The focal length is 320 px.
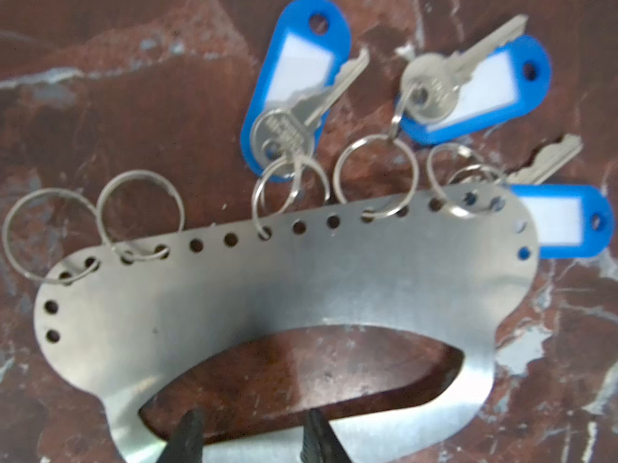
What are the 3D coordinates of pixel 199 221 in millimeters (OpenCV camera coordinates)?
(-33, -3, 91)

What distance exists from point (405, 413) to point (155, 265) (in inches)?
3.67

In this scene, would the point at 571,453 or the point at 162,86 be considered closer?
the point at 162,86

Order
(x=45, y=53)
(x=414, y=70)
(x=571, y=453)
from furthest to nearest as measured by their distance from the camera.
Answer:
(x=571, y=453) → (x=414, y=70) → (x=45, y=53)

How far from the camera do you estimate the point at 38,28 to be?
0.076 m

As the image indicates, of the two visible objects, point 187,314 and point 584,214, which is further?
point 584,214

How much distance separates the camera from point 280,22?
0.302 ft

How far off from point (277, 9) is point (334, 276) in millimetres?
75

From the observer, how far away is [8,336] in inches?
3.10

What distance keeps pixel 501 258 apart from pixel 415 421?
0.186ft

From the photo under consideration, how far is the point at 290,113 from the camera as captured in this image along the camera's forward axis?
9.5 centimetres

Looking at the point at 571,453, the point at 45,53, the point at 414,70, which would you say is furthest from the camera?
the point at 571,453

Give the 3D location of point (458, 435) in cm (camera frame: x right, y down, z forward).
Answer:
(5.1, 6.8, 12.1)

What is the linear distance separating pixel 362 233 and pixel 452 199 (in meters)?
0.028

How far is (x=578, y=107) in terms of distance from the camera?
0.121 meters

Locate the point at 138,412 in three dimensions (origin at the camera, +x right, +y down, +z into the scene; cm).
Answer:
(-5.4, 5.3, 9.0)

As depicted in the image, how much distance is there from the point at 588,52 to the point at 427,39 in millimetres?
53

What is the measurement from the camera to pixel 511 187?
0.114 m

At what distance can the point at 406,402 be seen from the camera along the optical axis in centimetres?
11.3

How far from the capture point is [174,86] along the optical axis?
0.285 feet

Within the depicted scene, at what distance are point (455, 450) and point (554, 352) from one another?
0.157 feet

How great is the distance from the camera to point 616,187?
127mm

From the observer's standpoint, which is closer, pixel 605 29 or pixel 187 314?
pixel 187 314
